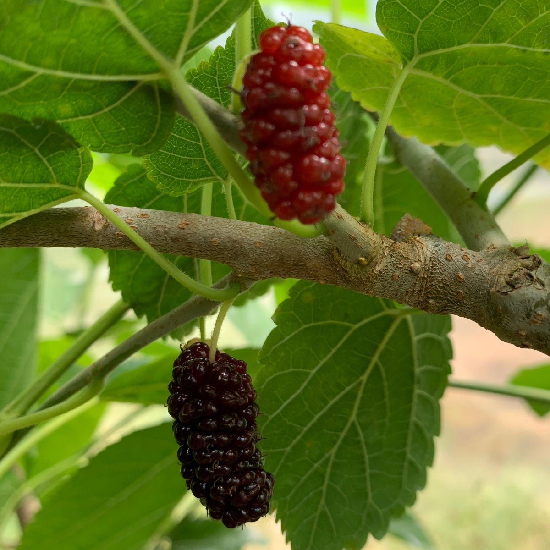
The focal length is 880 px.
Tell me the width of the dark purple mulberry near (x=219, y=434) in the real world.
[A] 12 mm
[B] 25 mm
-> A
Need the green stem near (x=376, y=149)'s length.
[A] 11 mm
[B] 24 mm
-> B
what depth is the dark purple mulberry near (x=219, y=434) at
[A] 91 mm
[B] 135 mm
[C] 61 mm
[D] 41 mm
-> B
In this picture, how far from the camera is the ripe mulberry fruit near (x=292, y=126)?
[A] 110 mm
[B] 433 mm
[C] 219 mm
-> A
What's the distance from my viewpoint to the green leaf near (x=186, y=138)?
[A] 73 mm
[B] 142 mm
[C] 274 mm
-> B
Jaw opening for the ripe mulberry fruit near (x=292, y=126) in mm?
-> 12 mm
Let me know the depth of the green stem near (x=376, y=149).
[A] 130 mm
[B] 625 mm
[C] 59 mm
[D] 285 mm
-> A
